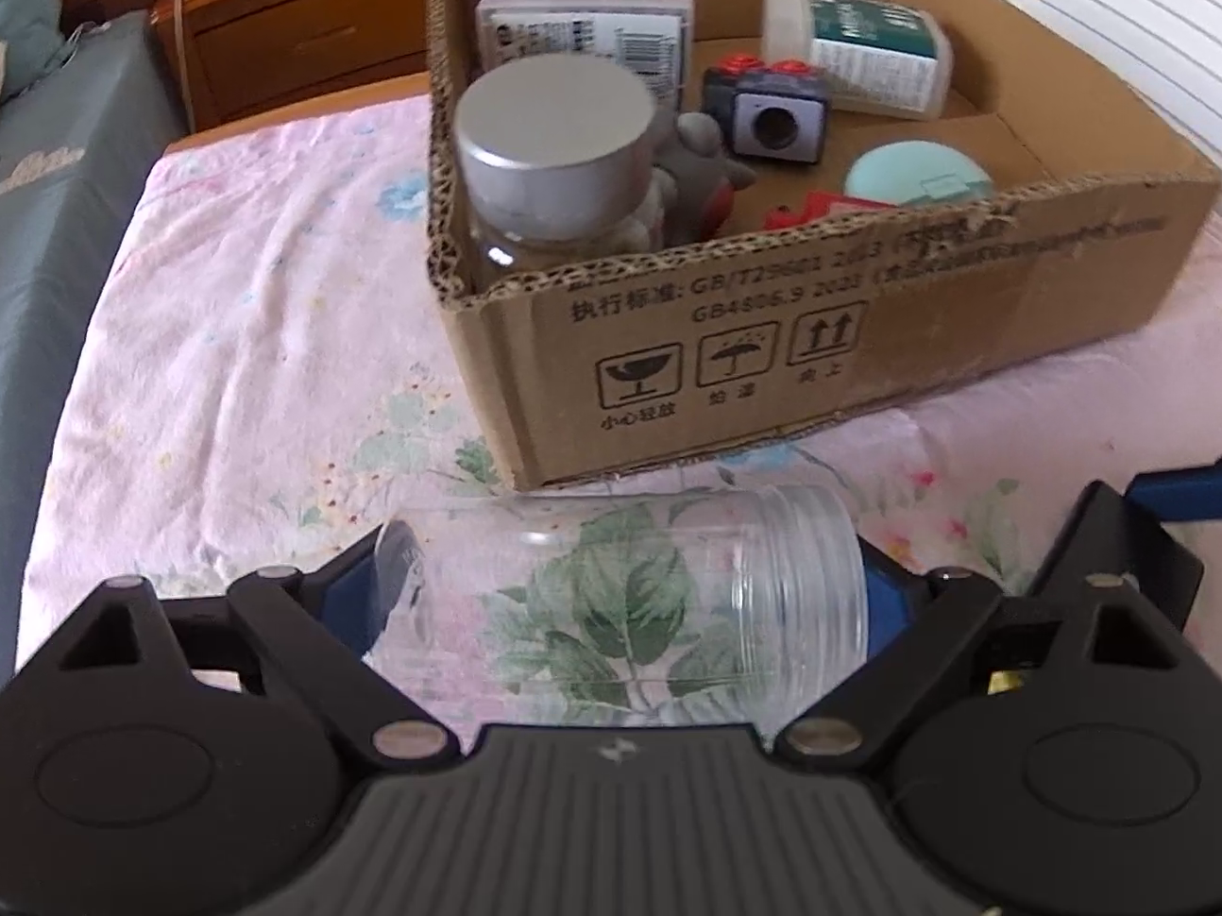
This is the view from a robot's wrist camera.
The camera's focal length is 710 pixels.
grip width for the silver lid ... 1.5 inches
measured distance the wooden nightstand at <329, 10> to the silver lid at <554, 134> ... 38.7 inches
